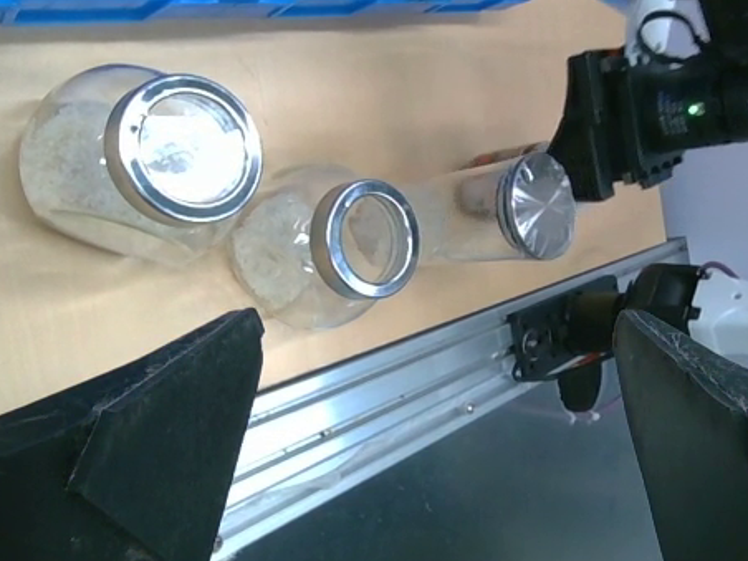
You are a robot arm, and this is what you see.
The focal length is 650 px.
The distance separating the silver lid located at (x=184, y=158) and the silver-lidded jar located at (x=139, y=158) is roughly 0.8 inches.
The span of the silver lid located at (x=184, y=158) from edge to edge is 2.7 inches.
Along the camera's viewing axis, the silver-lidded jar located at (x=139, y=158) is 10.8 inches out.
From the lens, the silver lid located at (x=184, y=158) is about 11.4 inches away.
